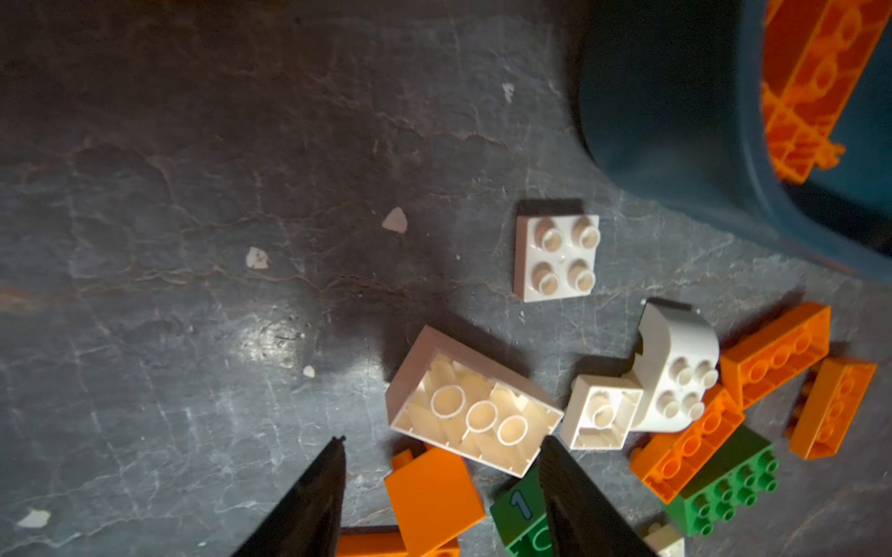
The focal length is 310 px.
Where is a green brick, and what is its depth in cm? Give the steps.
Position in the image: (732, 478)
Opposite edges: (685, 534), (770, 443)
Size in pixels = √((770 - 685)² + (534 - 443)²) = 125 px
True size ≈ 7.0 cm
Depth = focal length × true size / size in pixels = 310 × 7.0 / 125 = 17.4 cm
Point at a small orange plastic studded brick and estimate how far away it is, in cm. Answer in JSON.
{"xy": [673, 457], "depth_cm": 17.1}
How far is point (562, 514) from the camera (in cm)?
8.0
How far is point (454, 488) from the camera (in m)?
0.13
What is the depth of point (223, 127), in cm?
9.4
